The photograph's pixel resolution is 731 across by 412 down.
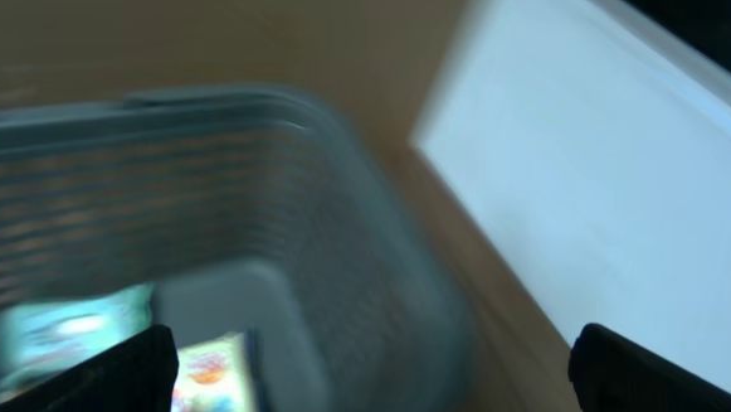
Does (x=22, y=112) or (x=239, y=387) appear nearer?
(x=22, y=112)

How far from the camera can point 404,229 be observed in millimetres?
306

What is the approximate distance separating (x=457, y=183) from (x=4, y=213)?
2.045 feet

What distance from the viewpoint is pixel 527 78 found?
581mm

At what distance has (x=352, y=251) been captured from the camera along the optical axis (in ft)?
1.188

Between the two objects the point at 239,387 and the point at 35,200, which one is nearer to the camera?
the point at 35,200

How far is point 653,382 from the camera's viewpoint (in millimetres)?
69

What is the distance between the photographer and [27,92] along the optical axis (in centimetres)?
39.7

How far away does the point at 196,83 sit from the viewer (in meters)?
0.473

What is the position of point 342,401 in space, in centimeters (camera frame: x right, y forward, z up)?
(-2.4, 43.5, -20.9)

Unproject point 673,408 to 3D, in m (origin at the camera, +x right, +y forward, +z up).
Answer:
(0.050, 0.065, -0.033)

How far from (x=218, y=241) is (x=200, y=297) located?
2.81 inches

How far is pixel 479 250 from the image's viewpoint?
686 millimetres

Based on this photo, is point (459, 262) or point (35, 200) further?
point (459, 262)

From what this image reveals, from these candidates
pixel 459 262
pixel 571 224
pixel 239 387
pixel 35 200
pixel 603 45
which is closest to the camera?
pixel 35 200

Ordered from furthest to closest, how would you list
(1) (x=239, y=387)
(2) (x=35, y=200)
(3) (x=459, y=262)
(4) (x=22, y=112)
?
(3) (x=459, y=262) > (1) (x=239, y=387) > (2) (x=35, y=200) > (4) (x=22, y=112)

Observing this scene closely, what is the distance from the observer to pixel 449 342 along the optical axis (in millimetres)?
263

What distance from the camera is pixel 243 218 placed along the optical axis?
471 millimetres

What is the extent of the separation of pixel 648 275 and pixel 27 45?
0.698m

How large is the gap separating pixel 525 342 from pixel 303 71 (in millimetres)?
495

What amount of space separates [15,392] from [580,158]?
2.211 ft

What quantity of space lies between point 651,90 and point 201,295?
56.4 centimetres

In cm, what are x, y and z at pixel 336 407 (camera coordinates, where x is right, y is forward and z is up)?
(-3.1, 43.9, -21.7)
